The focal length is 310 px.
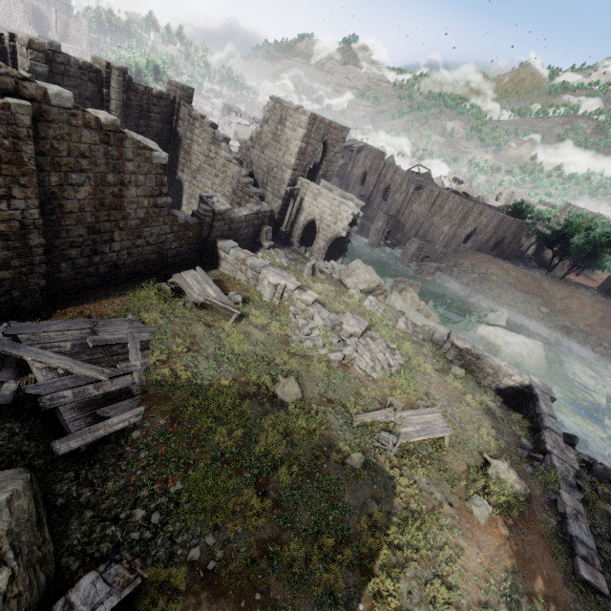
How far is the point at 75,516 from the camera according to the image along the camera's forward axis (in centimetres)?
654

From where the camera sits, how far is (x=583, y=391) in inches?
1077

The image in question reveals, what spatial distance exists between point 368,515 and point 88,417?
26.0 ft

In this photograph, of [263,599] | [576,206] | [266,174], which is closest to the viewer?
[263,599]

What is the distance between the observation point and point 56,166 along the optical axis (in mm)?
9719

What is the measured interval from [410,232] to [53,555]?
5042 centimetres

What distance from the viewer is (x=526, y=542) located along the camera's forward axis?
9109mm

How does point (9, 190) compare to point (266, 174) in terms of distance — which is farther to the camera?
point (266, 174)

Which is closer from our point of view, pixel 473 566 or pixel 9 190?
pixel 473 566

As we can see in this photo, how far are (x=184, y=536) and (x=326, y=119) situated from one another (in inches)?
1031

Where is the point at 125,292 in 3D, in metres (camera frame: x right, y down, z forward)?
(-7.89, -0.57, 13.40)

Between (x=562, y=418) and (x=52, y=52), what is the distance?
39179 millimetres

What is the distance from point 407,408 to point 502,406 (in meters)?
6.33

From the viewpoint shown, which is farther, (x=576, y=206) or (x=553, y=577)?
(x=576, y=206)

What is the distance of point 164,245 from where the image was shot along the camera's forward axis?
15281mm

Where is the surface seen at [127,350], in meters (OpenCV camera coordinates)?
(-6.07, 1.55, 10.41)

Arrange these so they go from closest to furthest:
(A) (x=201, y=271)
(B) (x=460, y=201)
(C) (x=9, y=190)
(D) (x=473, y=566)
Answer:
(D) (x=473, y=566), (C) (x=9, y=190), (A) (x=201, y=271), (B) (x=460, y=201)

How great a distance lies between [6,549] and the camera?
500cm

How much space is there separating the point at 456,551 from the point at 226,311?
11.8m

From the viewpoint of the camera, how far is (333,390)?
481 inches

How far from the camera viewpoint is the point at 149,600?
5.66 metres

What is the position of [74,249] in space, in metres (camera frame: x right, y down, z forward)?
(-8.77, -2.12, 11.62)

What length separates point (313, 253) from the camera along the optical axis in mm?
26000
